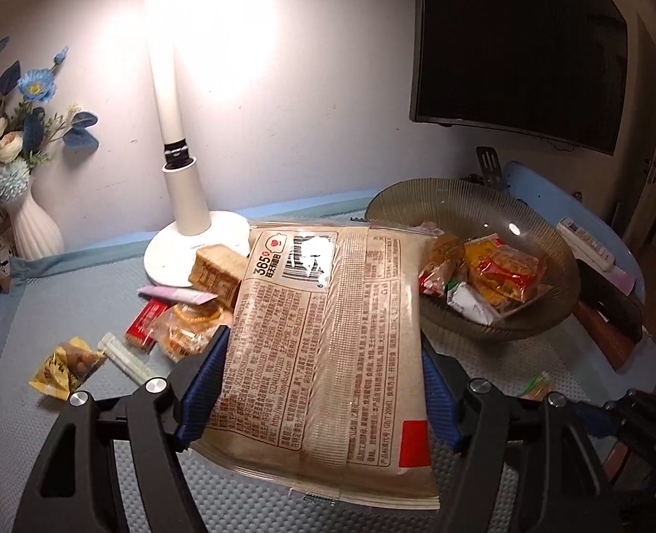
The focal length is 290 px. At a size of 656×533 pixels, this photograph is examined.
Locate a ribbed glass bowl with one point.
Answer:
(457, 190)

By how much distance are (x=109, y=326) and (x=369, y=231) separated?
1.029ft

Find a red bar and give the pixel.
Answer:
(146, 323)

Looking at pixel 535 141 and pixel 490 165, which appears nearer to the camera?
pixel 490 165

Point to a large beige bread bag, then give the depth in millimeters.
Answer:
(325,353), 93 millimeters

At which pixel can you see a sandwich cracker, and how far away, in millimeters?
[218,270], 250 millimeters

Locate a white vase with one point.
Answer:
(36, 227)

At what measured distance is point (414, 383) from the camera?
0.09 metres

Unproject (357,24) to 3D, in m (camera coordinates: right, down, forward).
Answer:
(0.049, -0.356, 0.313)

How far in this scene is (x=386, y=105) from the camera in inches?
16.46

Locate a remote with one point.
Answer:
(592, 250)

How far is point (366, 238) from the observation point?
119mm

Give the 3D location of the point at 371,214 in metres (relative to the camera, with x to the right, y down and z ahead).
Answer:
(0.049, -0.058, 0.314)

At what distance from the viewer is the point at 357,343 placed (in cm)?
9.5

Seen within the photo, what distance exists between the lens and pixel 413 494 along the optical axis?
0.07 m

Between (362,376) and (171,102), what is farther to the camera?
(171,102)

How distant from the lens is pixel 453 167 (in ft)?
1.79

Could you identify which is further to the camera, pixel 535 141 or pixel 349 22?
pixel 535 141

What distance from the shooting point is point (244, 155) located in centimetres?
40.2

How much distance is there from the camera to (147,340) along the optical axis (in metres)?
0.24

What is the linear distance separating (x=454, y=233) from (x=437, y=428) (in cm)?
35.7

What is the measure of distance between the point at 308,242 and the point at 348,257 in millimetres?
18

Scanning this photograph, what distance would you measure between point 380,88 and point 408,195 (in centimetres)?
19.3
